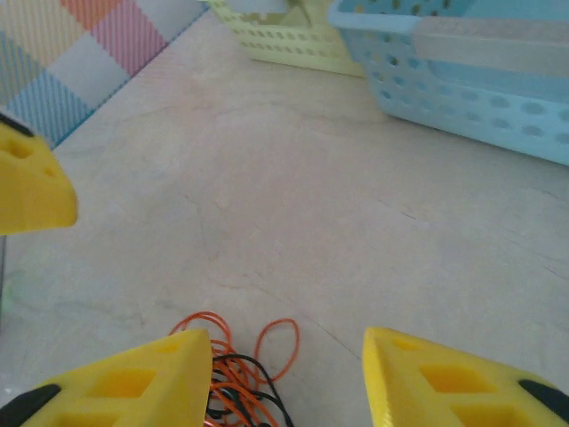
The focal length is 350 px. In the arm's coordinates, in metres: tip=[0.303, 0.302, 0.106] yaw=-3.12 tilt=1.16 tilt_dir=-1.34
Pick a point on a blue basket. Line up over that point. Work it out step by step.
Blue basket: pixel (455, 46)
Going straight down, the gripper lands at: (371, 402)
Gap right in the picture ≈ 0.073 m
Gap up in the picture ≈ 0.110 m
Picture right, in the arm's axes = (cos(yaw), sin(yaw)) = (cos(-3.12), sin(-3.12)) = (-1.000, -0.022)
Picture up, in the arm's axes = (-sin(yaw), cos(yaw)) = (0.022, -1.000)
Move = gap right · picture right + gap up · picture up = 0.073 · (-1.000, -0.022) + 0.110 · (0.022, -1.000) = (-0.071, -0.112) m
Target = tip + move = (0.303, 0.302) + (-0.071, -0.112) = (0.232, 0.190) m
Distance to move = √((-0.071)² + (-0.112)²) = 0.133 m
Lined up to begin with (within 0.02 m)? 0.133 ≥ 0.02, so no
